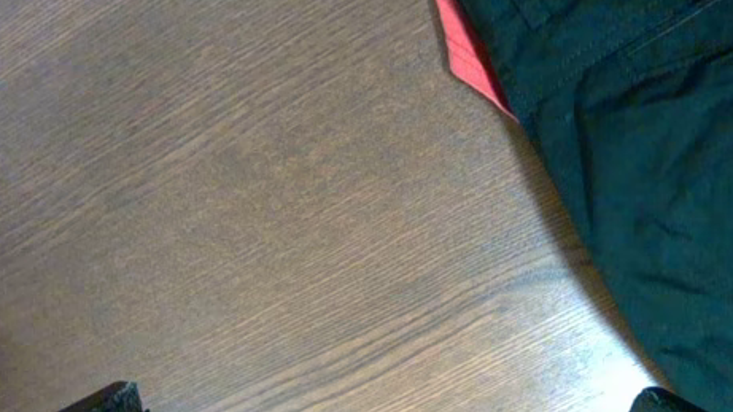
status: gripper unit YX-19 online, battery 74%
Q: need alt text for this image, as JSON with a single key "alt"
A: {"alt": "Dark teal fabric with a bit of red showing at its edge, lying on a brown wood-grain surface"}
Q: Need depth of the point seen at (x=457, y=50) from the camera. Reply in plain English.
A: 29.6 centimeters.
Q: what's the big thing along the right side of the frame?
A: a dark piece of fabric, probably a garment
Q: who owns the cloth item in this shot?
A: Can't tell who owns it from a photo.
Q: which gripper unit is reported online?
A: YX-19
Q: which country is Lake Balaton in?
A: Lake Balaton is in Hungary.
